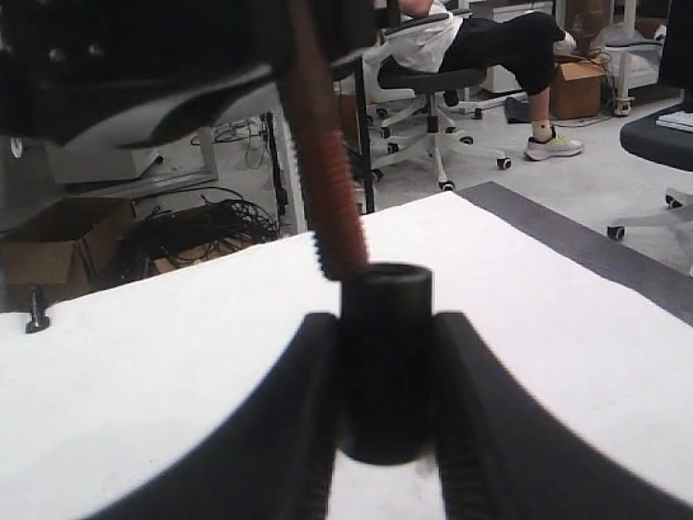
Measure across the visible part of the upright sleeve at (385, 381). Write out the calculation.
Physical size ≈ 3.4 cm
Opposite edges: (385, 262), (385, 464)
Size in pixels = 464 - 262 = 202 px
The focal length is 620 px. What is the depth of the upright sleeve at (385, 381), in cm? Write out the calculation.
Distance from the camera = focal length × physical size / size in pixels = 620 × 3.4 / 202 = 10.4 cm
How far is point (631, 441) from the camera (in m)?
0.444
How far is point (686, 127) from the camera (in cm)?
191.0
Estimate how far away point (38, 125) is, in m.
0.138
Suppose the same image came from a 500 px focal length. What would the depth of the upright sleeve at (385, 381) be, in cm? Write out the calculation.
Distance from the camera = focal length × physical size / size in pixels = 500 × 3.4 / 202 = 8.4 cm
